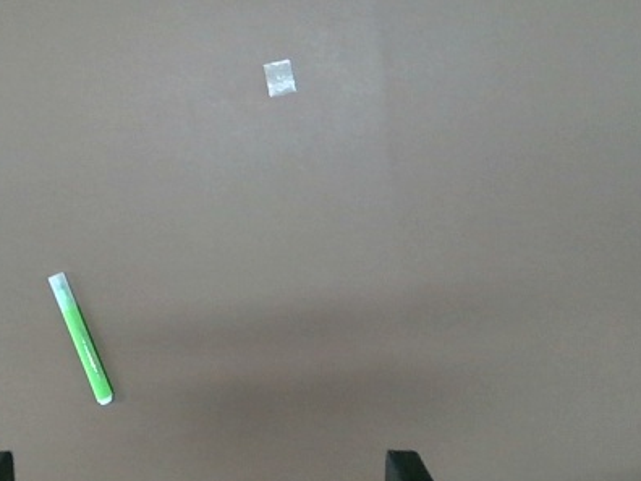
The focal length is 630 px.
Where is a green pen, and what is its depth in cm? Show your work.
Location: (62, 289)
Endpoints: (55, 274), (108, 403)
Size in pixels = √((108 - 55)² + (403 - 274)²) = 139 px
Actual size ≈ 13.3 cm
Depth = focal length · actual size / size in pixels = 630 · 13.3 / 139 = 60.3 cm
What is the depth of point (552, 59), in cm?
53.9
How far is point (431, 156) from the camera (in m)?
0.556
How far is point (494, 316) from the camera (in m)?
0.563
